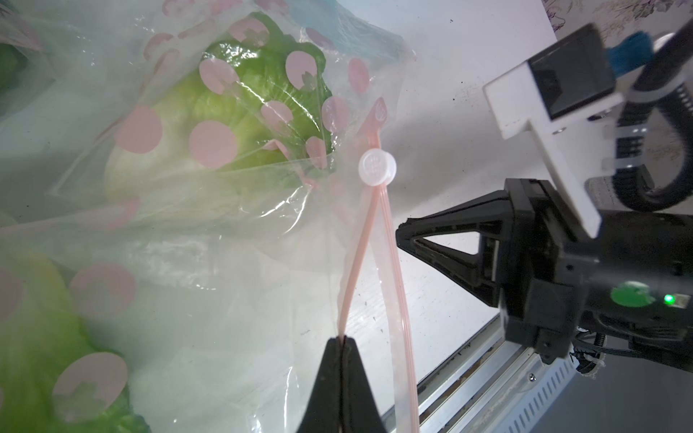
true distance point (574, 302) to point (581, 39) (cm) = 11.8
measured depth of point (244, 31) (cm) = 15.7
closer one (point (153, 177), point (574, 302)) = point (574, 302)
measured depth of point (575, 64) (cm) = 11.3
distance from camera to point (581, 39) (cm) = 11.1
